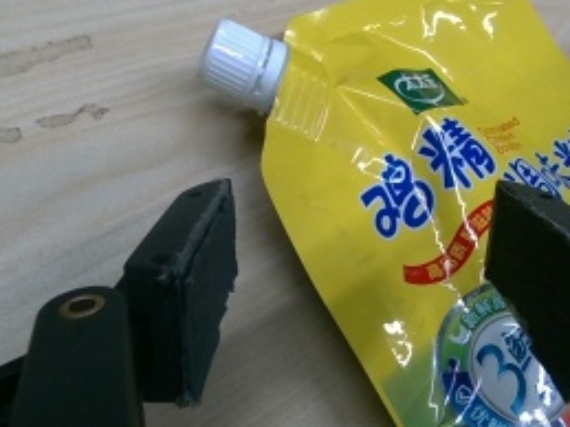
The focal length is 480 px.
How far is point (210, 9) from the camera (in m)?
0.174
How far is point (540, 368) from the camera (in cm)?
11.9
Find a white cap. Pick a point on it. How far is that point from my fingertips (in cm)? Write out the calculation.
Where the fingertips would meet: at (362, 216), depth ≈ 11.4 cm
White cap: at (245, 58), depth ≈ 13.2 cm
Ahead = object depth - fingertip depth = 13.2 - 11.4 = 1.8 cm
Right of the fingertips ≈ -3.1 cm
Down from the fingertips ≈ -4.3 cm
Total distance = √(ahead² + right² + down²) = √(1.8² + (-3.1)² + (-4.3)²) = 5.6 cm
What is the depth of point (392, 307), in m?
0.124
